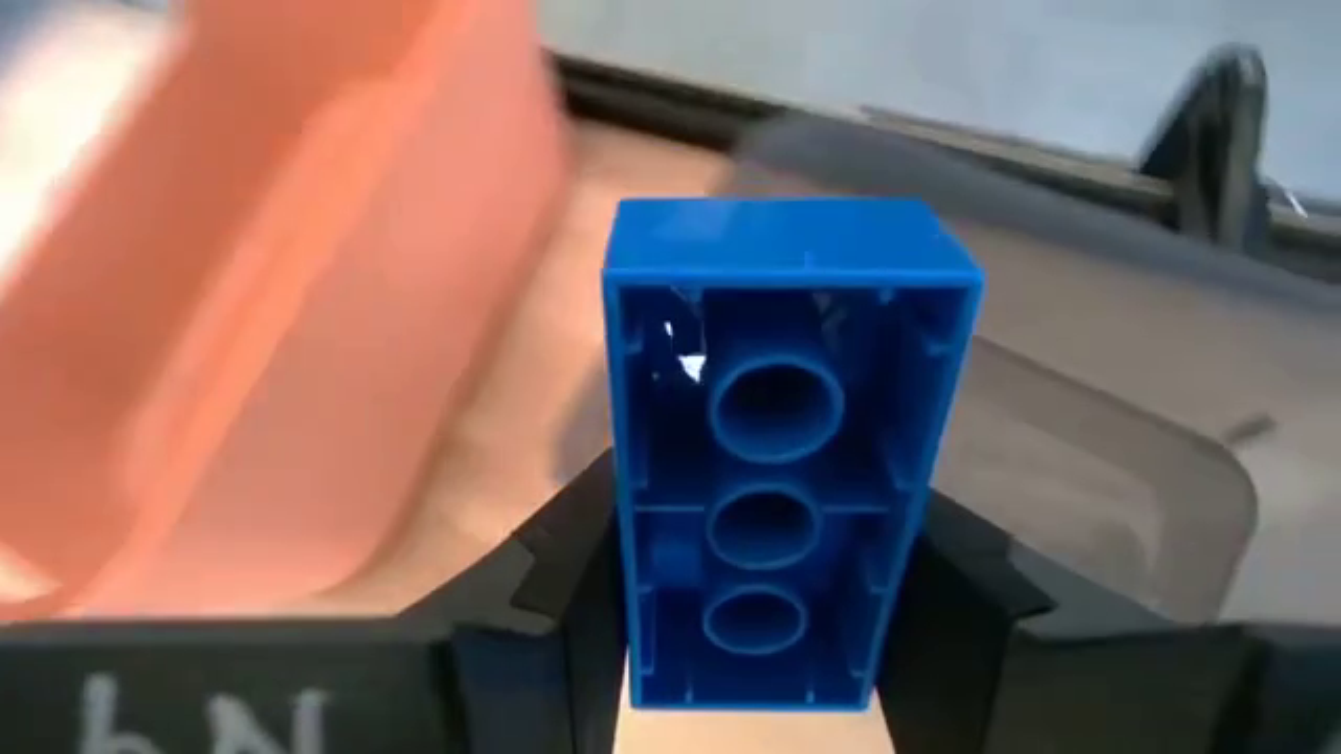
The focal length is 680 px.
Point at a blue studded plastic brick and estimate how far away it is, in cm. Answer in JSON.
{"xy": [811, 313], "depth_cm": 7.4}
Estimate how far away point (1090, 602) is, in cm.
6.2
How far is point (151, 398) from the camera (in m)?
0.31
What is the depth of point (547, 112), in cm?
25.3
